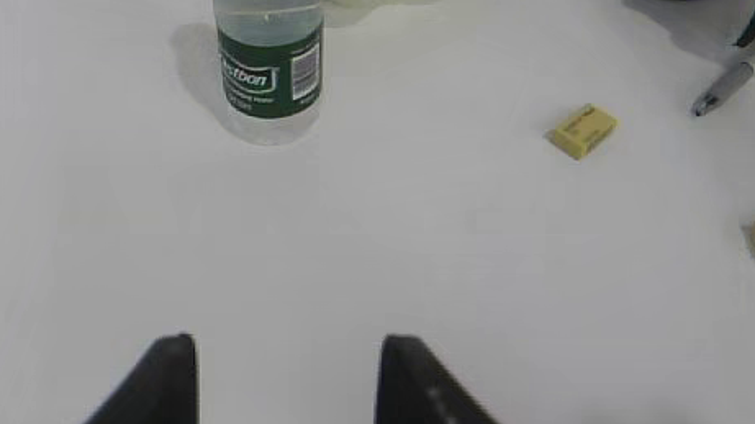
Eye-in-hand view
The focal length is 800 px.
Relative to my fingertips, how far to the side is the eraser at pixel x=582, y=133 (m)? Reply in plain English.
The off-center distance of the eraser at pixel x=582, y=133 from the gripper centerline is 0.171 m to the right.
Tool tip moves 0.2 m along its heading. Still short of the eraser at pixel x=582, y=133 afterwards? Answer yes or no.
yes
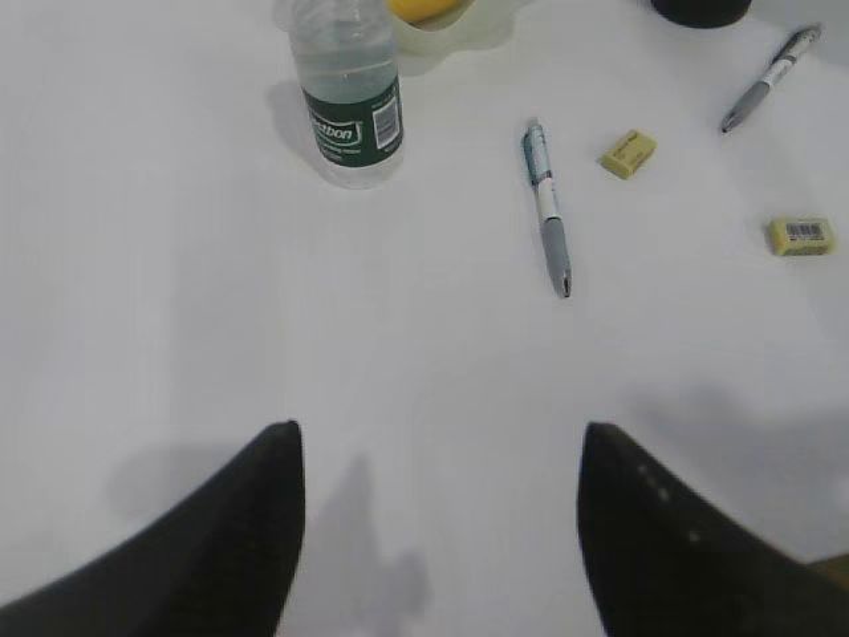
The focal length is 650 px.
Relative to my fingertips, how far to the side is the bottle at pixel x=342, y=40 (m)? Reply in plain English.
The off-center distance of the bottle at pixel x=342, y=40 from the gripper centerline is 0.047 m to the left.
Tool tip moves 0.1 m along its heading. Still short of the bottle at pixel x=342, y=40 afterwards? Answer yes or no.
yes
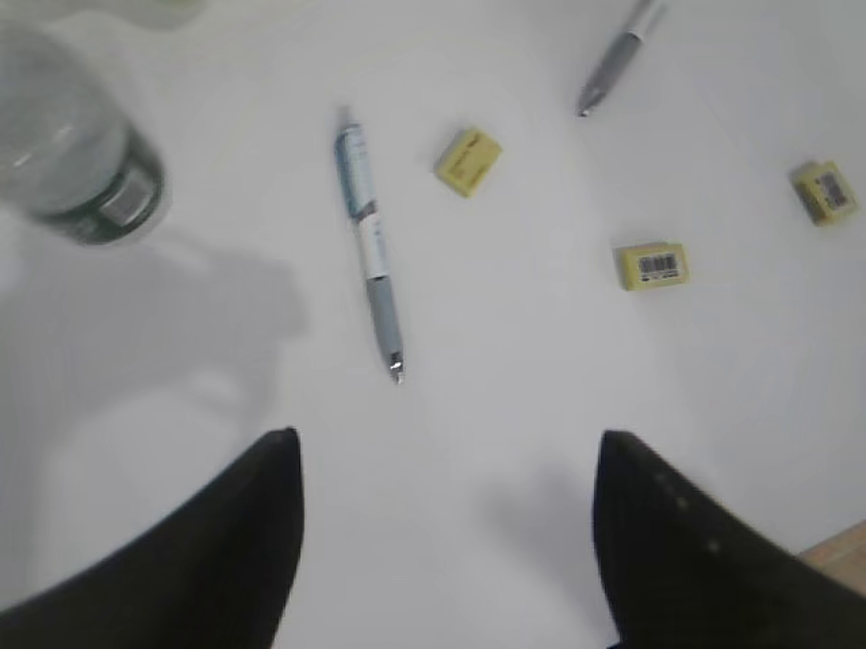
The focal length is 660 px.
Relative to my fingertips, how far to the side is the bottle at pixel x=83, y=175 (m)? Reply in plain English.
The off-center distance of the bottle at pixel x=83, y=175 from the gripper centerline is 0.132 m to the left.
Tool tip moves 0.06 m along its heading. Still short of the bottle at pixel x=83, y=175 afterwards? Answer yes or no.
yes
